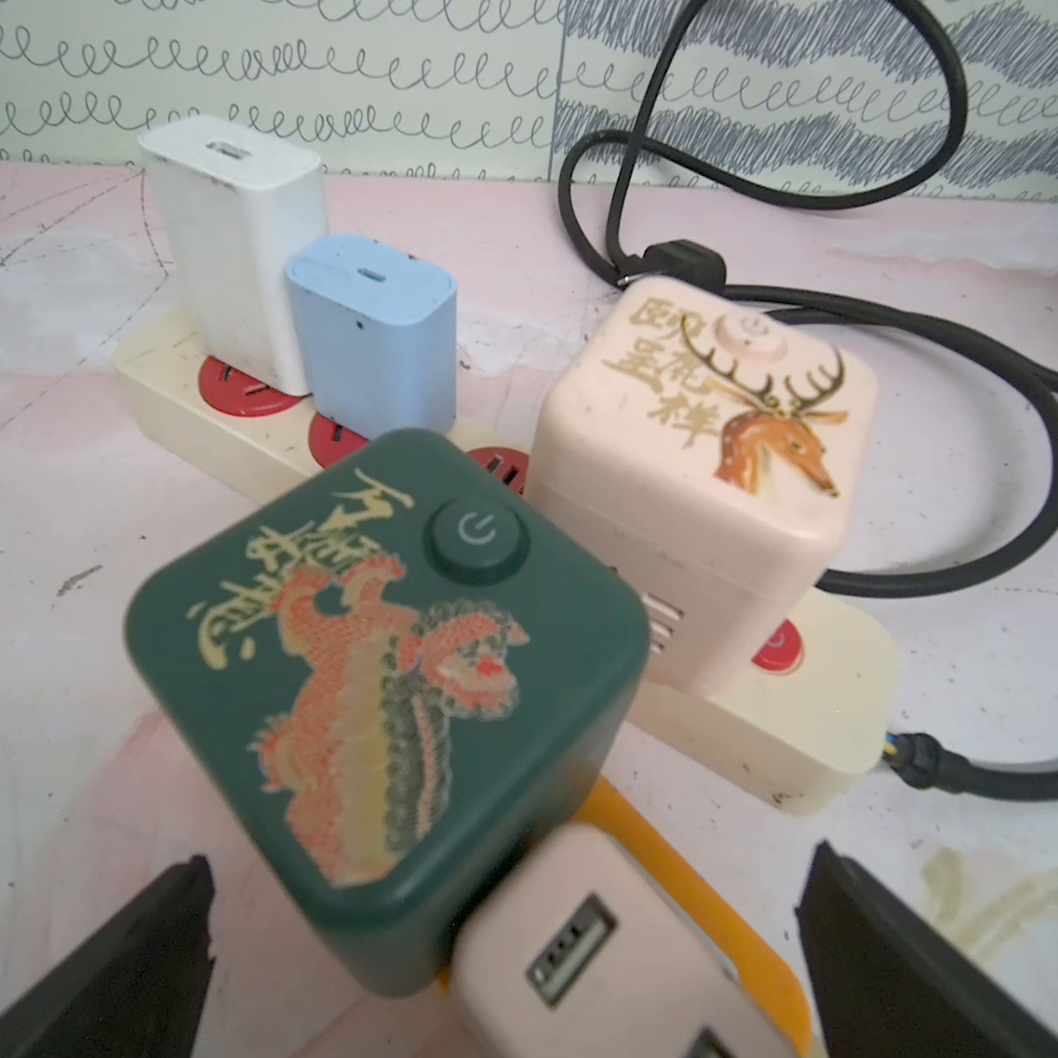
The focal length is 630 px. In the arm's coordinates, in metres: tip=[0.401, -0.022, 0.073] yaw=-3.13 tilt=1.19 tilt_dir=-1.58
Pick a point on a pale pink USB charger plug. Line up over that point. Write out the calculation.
Pale pink USB charger plug: pixel (597, 976)
Going straight down, the gripper lands at: (512, 898)
Offset right in the picture ~ 0.010 m
Offset up in the picture ~ -0.012 m
Picture right, in the arm's axes = (cos(yaw), sin(yaw)) = (cos(-3.13), sin(-3.13)) = (-1.000, -0.012)
Picture up, in the arm's axes = (-sin(yaw), cos(yaw)) = (0.012, -1.000)
Move = offset right * picture right + offset up * picture up = 0.010 * (-1.000, -0.012) + (-0.012) * (0.012, -1.000) = (-0.010, 0.012) m
New position = tip + move = (0.401, -0.022) + (-0.010, 0.012) = (0.391, -0.010) m
Distance to move = sqrt((-0.010)**2 + 0.012**2) = 0.016 m
Lined up to begin with (within 0.02 m)? 0.016 < 0.02, so yes
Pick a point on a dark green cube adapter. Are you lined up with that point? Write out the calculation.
Dark green cube adapter: pixel (384, 676)
Going straight down, the gripper lands at: (512, 898)
Offset right in the picture ~ -0.017 m
Offset up in the picture ~ 0.015 m
Picture right, in the arm's axes = (cos(yaw), sin(yaw)) = (cos(-3.13), sin(-3.13)) = (-1.000, -0.012)
Picture up, in the arm's axes = (-sin(yaw), cos(yaw)) = (0.012, -1.000)
Move = offset right * picture right + offset up * picture up = -0.017 * (-1.000, -0.012) + 0.015 * (0.012, -1.000) = (0.017, -0.015) m
New position = tip + move = (0.401, -0.022) + (0.017, -0.015) = (0.418, -0.037) m
Distance to move = sqrt(0.017**2 + (-0.015)**2) = 0.023 m
Lined up (within 0.02 m)? 0.023 >= 0.02, so no
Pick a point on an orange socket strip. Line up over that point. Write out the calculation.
Orange socket strip: pixel (742, 930)
Going straight down, the gripper lands at: (512, 898)
Offset right in the picture ~ 0.044 m
Offset up in the picture ~ 0.001 m
Picture right, in the arm's axes = (cos(yaw), sin(yaw)) = (cos(-3.13), sin(-3.13)) = (-1.000, -0.012)
Picture up, in the arm's axes = (-sin(yaw), cos(yaw)) = (0.012, -1.000)
Move = offset right * picture right + offset up * picture up = 0.044 * (-1.000, -0.012) + 0.001 * (0.012, -1.000) = (-0.044, -0.002) m
New position = tip + move = (0.401, -0.022) + (-0.044, -0.002) = (0.357, -0.024) m
Distance to move = sqrt((-0.044)**2 + (-0.002)**2) = 0.044 m
Lined up to begin with (within 0.02 m)? 0.044 >= 0.02, so no
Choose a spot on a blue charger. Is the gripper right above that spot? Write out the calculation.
Blue charger: pixel (375, 339)
Going straight down, the gripper lands at: (512, 898)
Offset right in the picture ~ -0.034 m
Offset up in the picture ~ 0.114 m
Picture right, in the arm's axes = (cos(yaw), sin(yaw)) = (cos(-3.13), sin(-3.13)) = (-1.000, -0.012)
Picture up, in the arm's axes = (-sin(yaw), cos(yaw)) = (0.012, -1.000)
Move = offset right * picture right + offset up * picture up = -0.034 * (-1.000, -0.012) + 0.114 * (0.012, -1.000) = (0.035, -0.114) m
New position = tip + move = (0.401, -0.022) + (0.035, -0.114) = (0.436, -0.136) m
Distance to move = sqrt(0.035**2 + (-0.114)**2) = 0.119 m
Lined up (within 0.02 m)? 0.119 >= 0.02, so no
